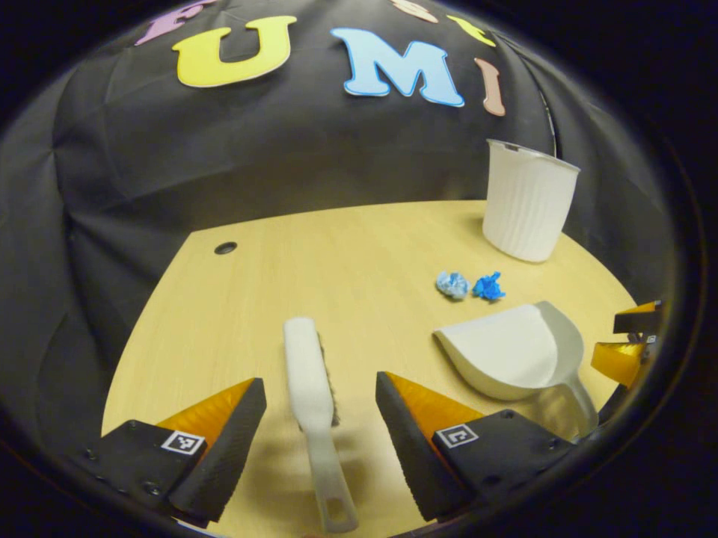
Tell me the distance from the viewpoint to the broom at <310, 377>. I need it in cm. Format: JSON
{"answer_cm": 19.1}
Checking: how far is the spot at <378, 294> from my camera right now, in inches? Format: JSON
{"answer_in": 15.0}
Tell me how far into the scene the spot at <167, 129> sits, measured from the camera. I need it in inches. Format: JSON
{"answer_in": 13.8}
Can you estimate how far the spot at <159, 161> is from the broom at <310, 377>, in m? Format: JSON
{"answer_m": 0.665}
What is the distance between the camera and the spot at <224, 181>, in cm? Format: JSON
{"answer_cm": 50.1}
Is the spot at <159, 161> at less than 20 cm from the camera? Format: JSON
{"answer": false}
